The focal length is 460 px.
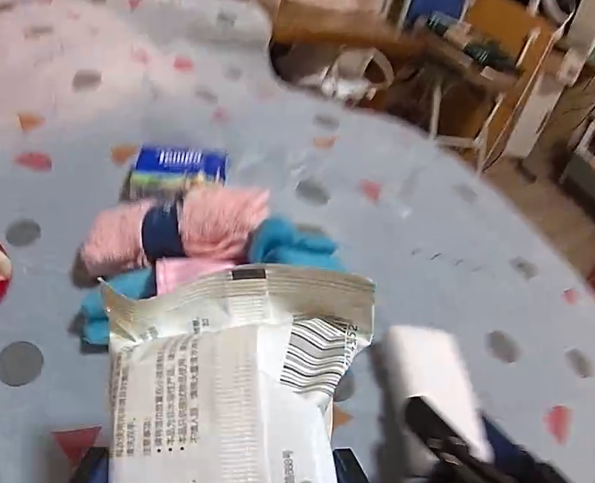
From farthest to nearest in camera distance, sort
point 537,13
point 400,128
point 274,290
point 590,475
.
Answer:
point 537,13, point 400,128, point 590,475, point 274,290

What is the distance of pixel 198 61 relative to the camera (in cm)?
59.7

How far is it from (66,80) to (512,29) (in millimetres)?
1925

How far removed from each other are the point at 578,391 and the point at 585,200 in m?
2.301

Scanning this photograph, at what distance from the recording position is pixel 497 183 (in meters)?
1.937

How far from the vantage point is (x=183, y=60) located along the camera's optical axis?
564 millimetres

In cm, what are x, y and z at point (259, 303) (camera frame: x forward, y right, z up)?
(13.1, -1.1, -1.8)

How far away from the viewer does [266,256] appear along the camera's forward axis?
0.800 ft

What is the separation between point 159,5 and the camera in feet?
2.159

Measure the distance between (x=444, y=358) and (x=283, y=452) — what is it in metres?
0.212

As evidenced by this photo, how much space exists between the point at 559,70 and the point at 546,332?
182.8 centimetres

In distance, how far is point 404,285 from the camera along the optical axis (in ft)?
1.200

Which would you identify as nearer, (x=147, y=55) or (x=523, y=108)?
(x=147, y=55)

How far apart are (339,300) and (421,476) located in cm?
17.1

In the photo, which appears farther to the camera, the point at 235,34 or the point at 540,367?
the point at 235,34

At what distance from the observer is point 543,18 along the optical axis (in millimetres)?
1610

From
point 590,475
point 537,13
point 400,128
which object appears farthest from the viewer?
point 537,13

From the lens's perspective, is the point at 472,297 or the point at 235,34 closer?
the point at 472,297

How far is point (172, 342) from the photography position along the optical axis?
0.119 metres

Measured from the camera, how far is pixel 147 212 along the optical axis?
0.263 metres

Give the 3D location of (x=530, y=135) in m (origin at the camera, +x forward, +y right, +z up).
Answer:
(2.012, 1.164, 0.574)

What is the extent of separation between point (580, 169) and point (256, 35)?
2126 millimetres

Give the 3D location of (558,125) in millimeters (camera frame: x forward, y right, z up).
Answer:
(2339, 1569, 762)
